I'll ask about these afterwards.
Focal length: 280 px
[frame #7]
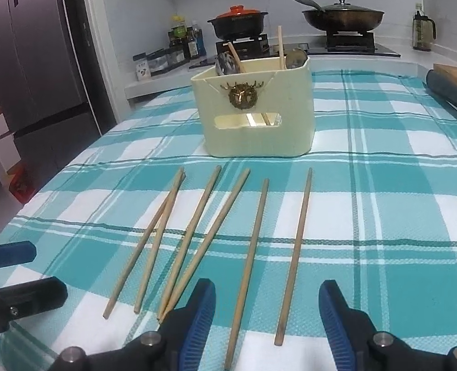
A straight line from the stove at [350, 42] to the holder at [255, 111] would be 79.8 centimeters long.
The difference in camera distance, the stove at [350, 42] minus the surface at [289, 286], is 66.9 centimeters.
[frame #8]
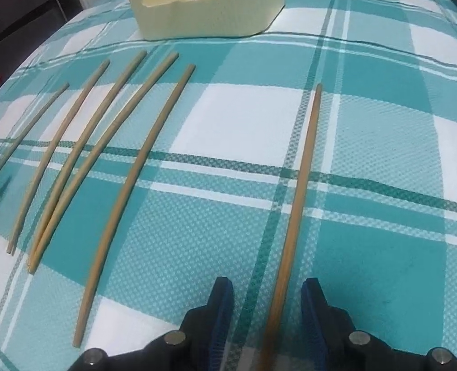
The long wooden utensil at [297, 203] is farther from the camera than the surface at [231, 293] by 2.7 centimeters.
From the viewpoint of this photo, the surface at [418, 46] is 21.3 centimeters away.
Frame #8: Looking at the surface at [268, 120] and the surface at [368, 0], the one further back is the surface at [368, 0].
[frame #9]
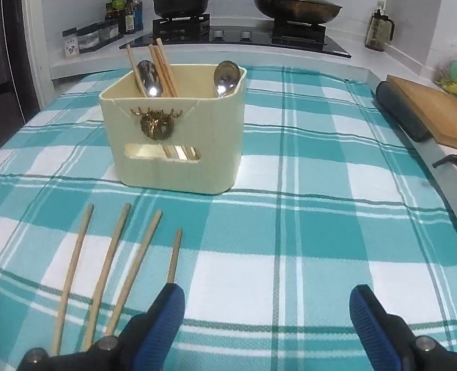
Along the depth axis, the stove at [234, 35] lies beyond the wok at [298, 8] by 13.1 centimeters.
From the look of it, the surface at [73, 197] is 33.9 centimeters from the camera.
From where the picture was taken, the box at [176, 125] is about 28.1 centimeters away.
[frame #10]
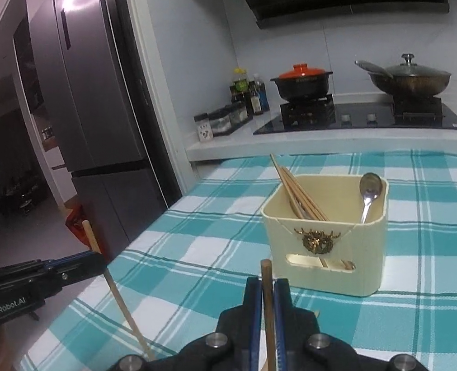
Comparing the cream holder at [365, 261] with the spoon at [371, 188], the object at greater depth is the spoon.
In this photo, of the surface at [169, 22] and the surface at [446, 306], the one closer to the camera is the surface at [446, 306].
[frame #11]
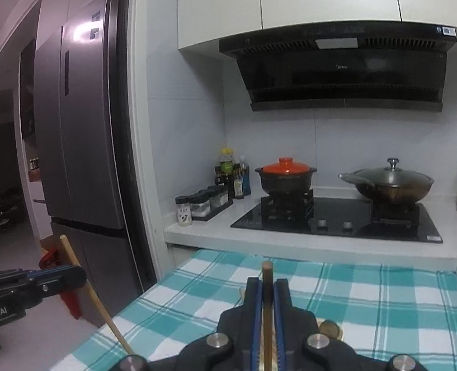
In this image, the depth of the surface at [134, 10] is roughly 82.7 centimeters.
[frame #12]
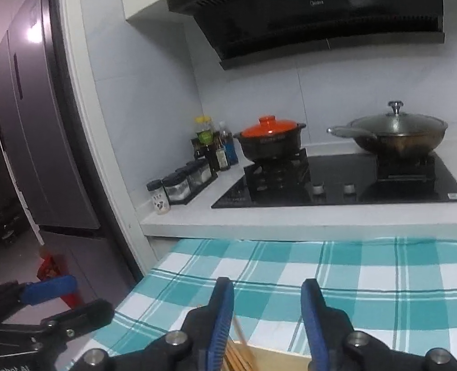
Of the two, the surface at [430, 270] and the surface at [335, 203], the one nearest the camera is the surface at [430, 270].
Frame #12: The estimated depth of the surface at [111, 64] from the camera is 82.5 centimeters.
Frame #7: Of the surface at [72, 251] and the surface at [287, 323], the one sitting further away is the surface at [72, 251].
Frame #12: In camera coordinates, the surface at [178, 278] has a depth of 66.4 centimeters.
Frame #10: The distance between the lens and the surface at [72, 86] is 117.8 centimeters.
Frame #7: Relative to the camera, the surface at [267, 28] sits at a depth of 123.2 centimeters.
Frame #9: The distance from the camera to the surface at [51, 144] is 45.2 centimeters.
